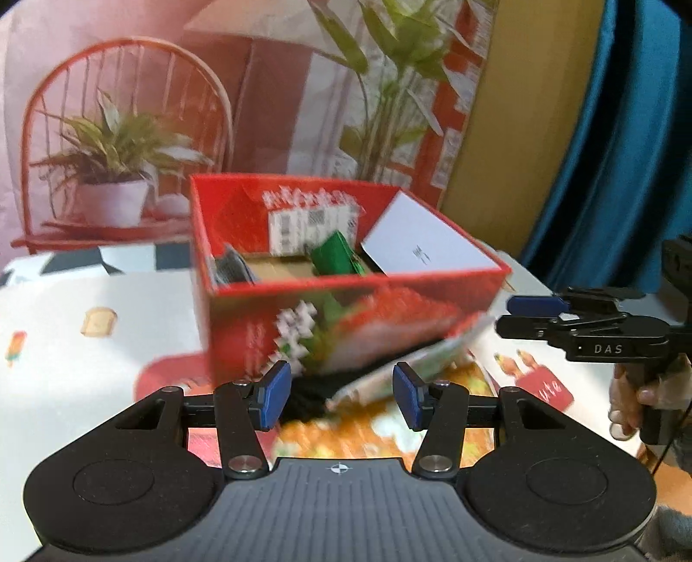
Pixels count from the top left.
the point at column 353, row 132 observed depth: 55 cm
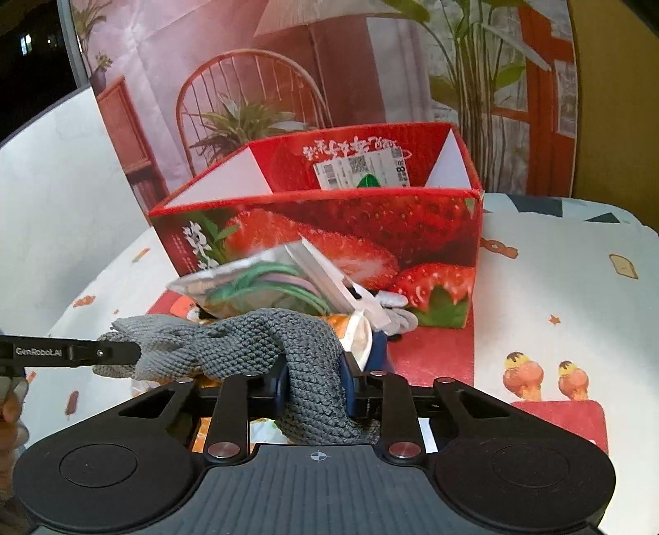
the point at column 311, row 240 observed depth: 25 cm
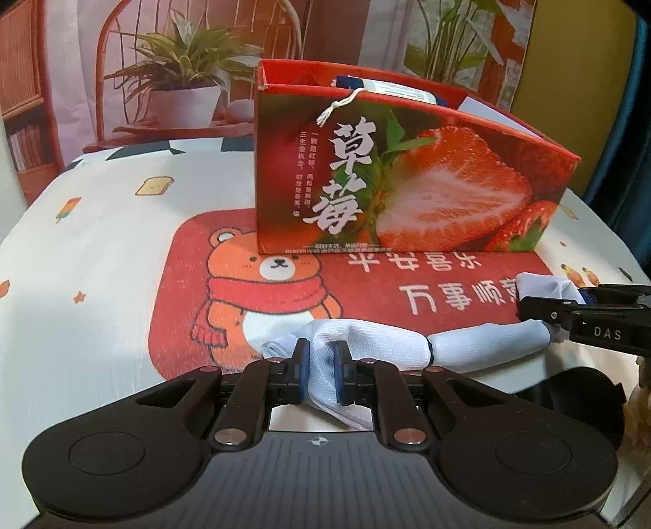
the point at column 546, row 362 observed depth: 18 cm
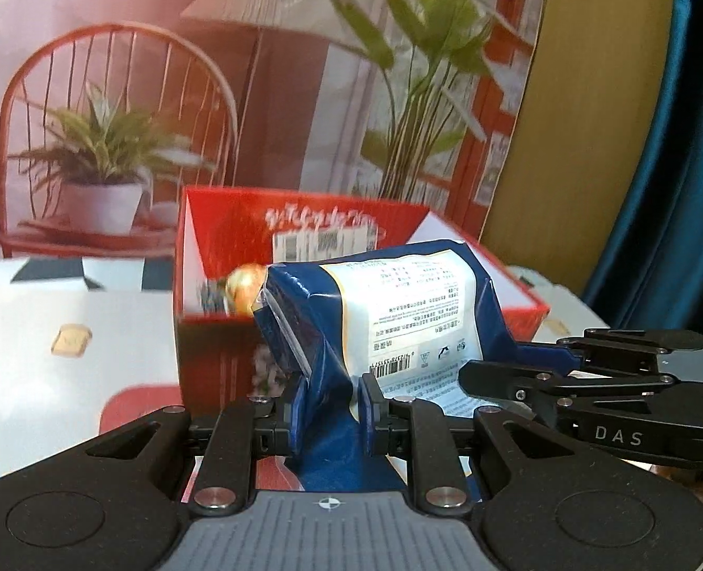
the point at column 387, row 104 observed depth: 57 cm
